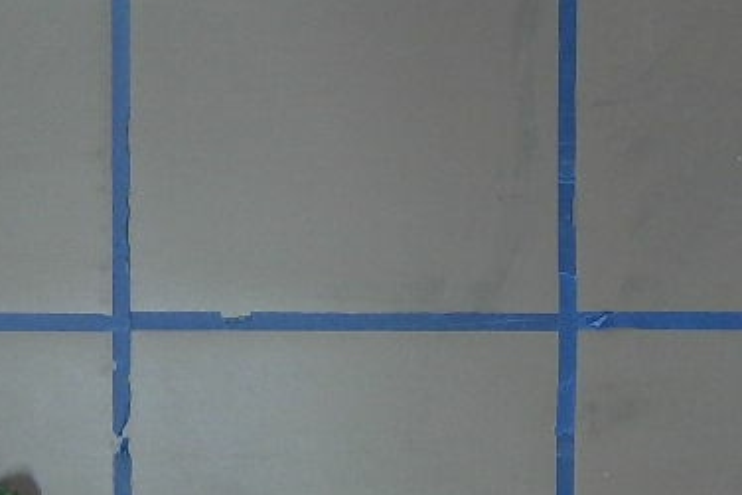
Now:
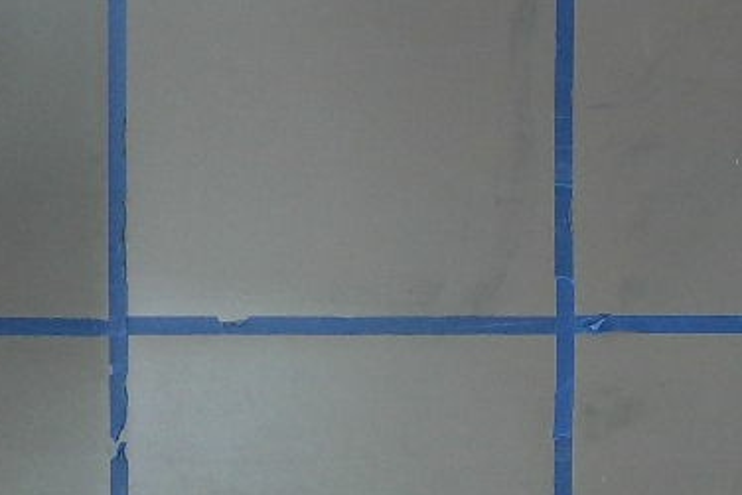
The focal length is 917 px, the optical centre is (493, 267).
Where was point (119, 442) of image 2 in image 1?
[122, 438]
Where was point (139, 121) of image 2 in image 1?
[142, 117]
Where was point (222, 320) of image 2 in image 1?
[224, 316]
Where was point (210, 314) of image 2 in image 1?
[213, 310]
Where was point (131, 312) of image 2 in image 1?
[134, 308]
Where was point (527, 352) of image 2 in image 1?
[530, 348]
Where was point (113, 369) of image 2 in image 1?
[117, 365]
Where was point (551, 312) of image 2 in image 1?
[553, 309]
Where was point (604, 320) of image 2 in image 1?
[607, 316]
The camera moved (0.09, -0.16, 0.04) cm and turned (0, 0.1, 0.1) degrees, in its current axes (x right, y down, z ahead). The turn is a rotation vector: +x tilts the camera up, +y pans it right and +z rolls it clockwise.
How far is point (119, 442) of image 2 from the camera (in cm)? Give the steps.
In image 1: (122, 438)
Lens distortion: small
Without the rotation = (122, 438) rotated by (0, -0.1, -0.1) degrees = (120, 439)
Parallax in y = 439 − 442 = -3 px, too small to triangulate
Depth ≈ 50.1 cm
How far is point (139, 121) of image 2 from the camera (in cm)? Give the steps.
In image 1: (142, 117)
Lens distortion: small
Without the rotation = (142, 117) rotated by (0, -0.1, -0.1) degrees = (140, 118)
Parallax in y = 118 − 121 = -3 px, too small to triangulate
Depth ≈ 49.3 cm
